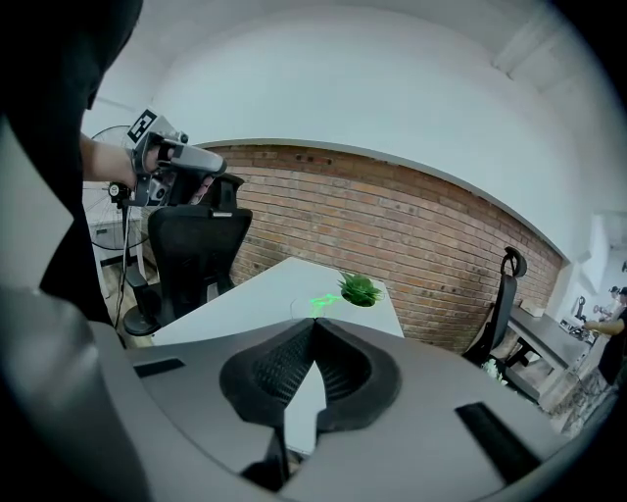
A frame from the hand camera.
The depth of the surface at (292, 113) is 66.4 centimetres.
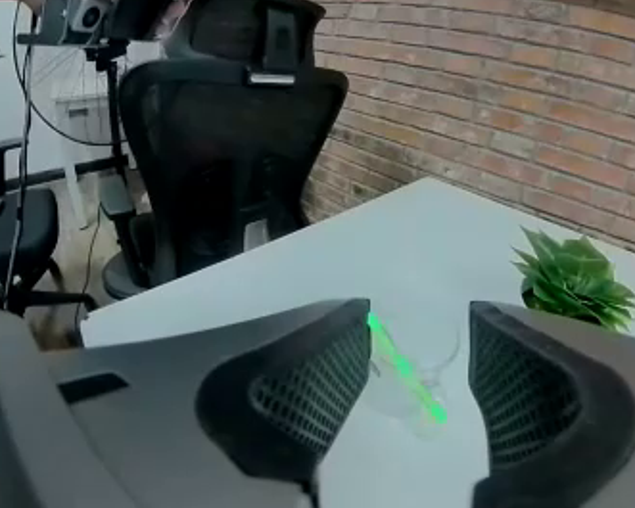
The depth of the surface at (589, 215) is 50.8 centimetres.
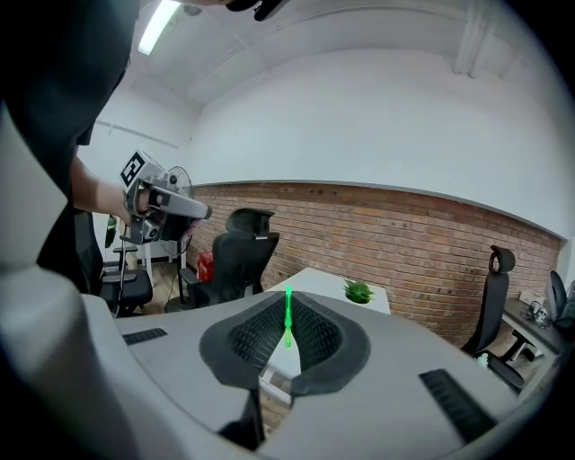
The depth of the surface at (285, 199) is 122.2 centimetres.
